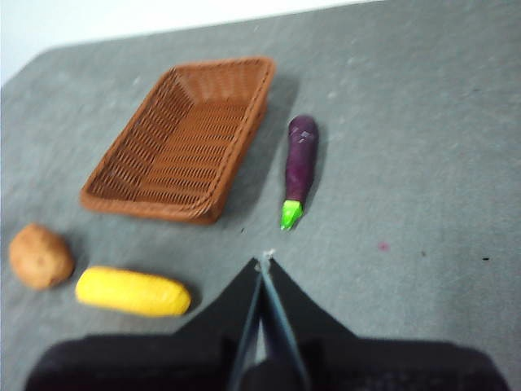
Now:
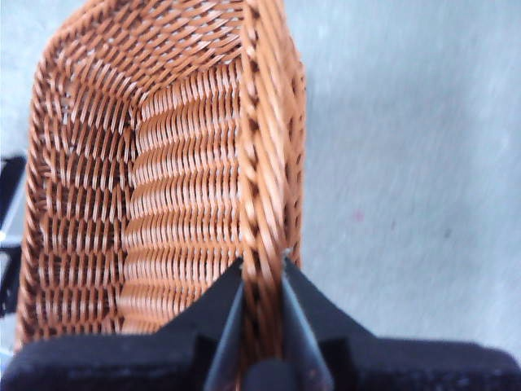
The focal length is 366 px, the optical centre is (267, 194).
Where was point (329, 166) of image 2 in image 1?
[342, 200]
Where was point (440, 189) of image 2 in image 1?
[463, 213]
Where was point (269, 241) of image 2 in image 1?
moved
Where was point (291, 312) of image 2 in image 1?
on the gripper
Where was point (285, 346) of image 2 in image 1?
on the gripper
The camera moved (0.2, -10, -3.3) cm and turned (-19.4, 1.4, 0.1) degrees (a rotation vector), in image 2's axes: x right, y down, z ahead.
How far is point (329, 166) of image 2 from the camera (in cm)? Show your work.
Same point in image 1: (342, 200)
Lens distortion: small
Without the rotation = (342, 200) rotated by (19.4, -1.4, -0.1) degrees = (336, 72)
Shift in y = 72 - 166 = -94 px
Pixels from centre = 72 - 194 = -122 px
Depth = (focal length * move down - pixels from centre * move ahead) / shift = (366 * (-10) - (-122) * (-3.3)) / (-94) = (-3660 - 402.6) / (-94) = -4062.6 / (-94) = 43.2 cm
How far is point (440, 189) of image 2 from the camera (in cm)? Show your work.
Same point in image 1: (463, 213)
Lens distortion: small
Without the rotation = (463, 213) rotated by (19.4, -1.4, -0.1) degrees = (459, 86)
Shift in y = 86 - 189 = -103 px
Pixels from centre = 86 - 194 = -108 px
Depth = (focal length * move down - pixels from centre * move ahead) / shift = (366 * (-10) - (-108) * (-3.3)) / (-103) = (-3660 - 356.4) / (-103) = -4016.4 / (-103) = 39.0 cm
